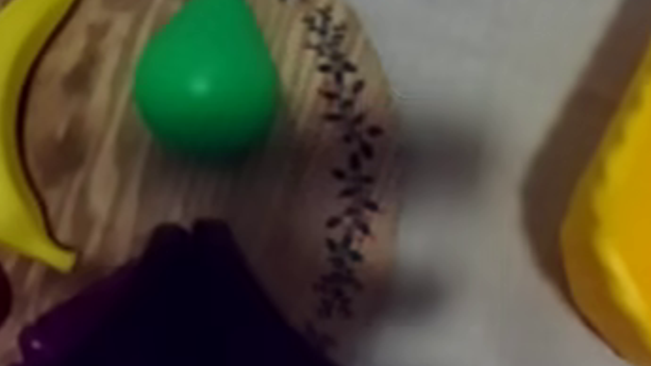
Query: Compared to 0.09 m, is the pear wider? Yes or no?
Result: No
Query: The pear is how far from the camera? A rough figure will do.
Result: 0.31 m
